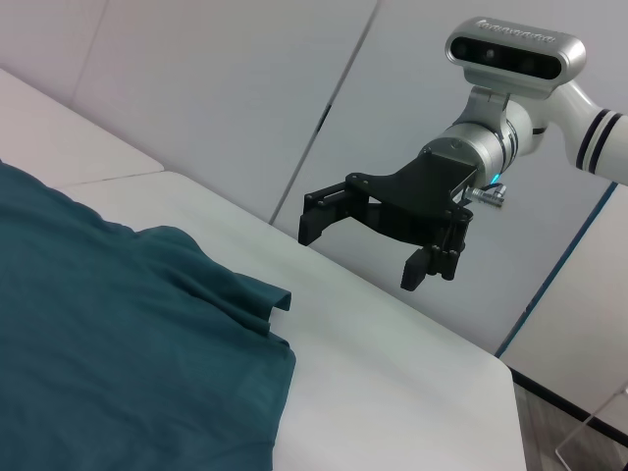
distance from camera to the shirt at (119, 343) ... 46.2 centimeters
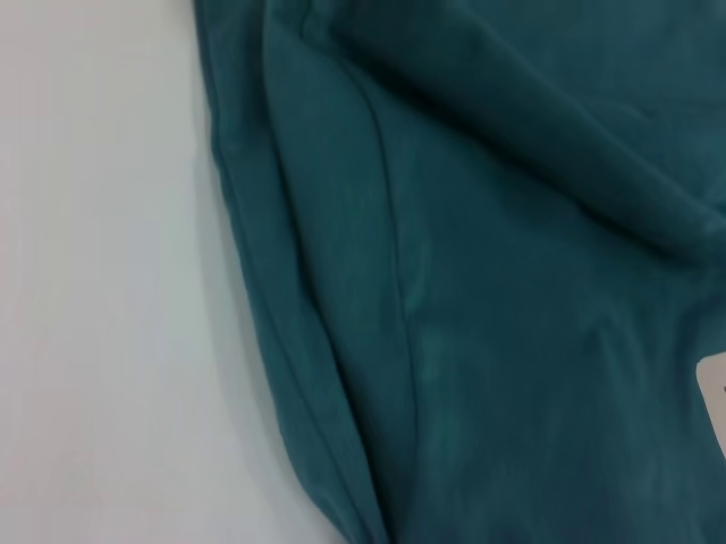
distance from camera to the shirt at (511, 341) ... 22.6 centimeters
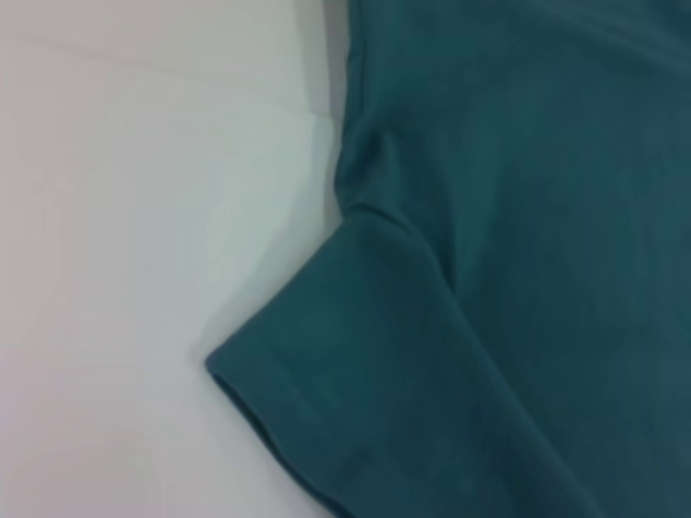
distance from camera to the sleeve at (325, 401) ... 21.2 centimeters
